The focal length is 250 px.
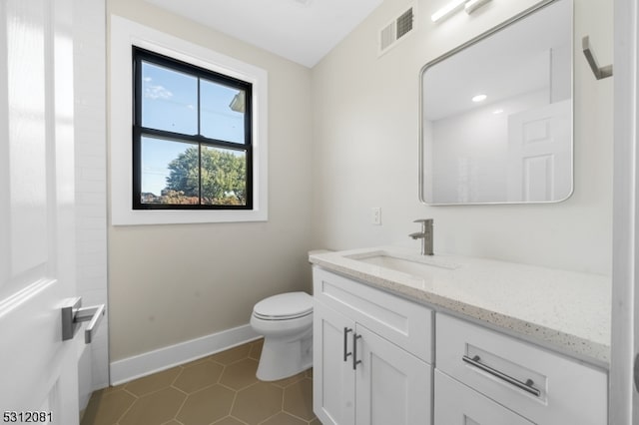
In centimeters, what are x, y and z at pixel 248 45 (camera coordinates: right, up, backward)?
(-60, 141, -207)

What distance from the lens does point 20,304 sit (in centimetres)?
36

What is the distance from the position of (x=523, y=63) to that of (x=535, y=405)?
1.24 m

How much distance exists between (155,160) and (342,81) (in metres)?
1.58

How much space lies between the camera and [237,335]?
6.66 ft

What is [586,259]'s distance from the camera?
2.90 ft

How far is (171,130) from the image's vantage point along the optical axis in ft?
6.10

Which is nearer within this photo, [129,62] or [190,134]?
[129,62]

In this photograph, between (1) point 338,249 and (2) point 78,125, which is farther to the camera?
(1) point 338,249

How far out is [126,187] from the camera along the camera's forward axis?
1611mm

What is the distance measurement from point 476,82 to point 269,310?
173cm

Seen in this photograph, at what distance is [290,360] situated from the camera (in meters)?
1.66

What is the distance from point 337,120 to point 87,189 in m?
1.79

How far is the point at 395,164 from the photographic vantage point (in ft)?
5.15

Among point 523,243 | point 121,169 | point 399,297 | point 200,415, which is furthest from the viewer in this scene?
point 121,169

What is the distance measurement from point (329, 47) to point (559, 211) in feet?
6.60

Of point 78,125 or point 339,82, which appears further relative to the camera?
point 339,82

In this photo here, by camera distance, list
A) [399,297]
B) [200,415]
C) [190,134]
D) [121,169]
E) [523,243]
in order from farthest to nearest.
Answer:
[190,134], [121,169], [200,415], [523,243], [399,297]

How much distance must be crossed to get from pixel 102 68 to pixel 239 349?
7.13ft

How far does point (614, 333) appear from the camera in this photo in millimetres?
303

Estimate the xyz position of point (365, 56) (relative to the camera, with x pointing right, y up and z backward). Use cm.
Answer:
(34, 114, -179)

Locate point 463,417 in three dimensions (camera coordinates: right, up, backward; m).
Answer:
(0.38, -0.54, -0.64)

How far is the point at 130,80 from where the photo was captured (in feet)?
5.31
